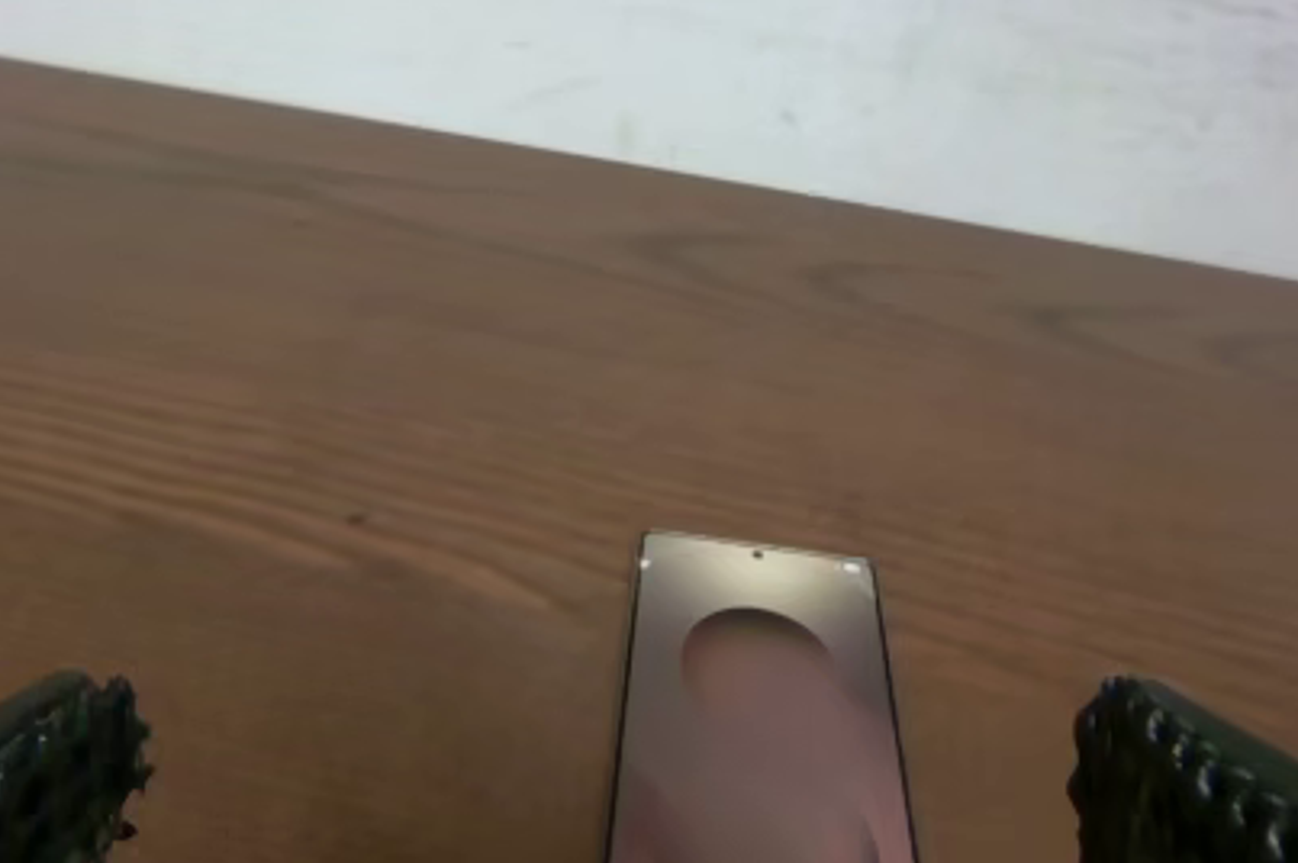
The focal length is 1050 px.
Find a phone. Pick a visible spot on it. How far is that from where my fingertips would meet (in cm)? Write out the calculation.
Where the fingertips would meet: pixel (601, 734), depth ≈ 9.5 cm
Phone: pixel (764, 842), depth ≈ 25.2 cm
Forward = object depth - fingertip depth = 25.2 - 9.5 = 15.7 cm
Right of the fingertips ≈ 3.8 cm
Down from the fingertips ≈ 8.2 cm
Straight-line distance = √(forward² + right² + down²) = √(15.7² + 3.8² + 8.2²) = 18.1 cm
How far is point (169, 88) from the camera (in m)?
0.611
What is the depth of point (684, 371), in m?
0.432
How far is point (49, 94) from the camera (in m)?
0.582
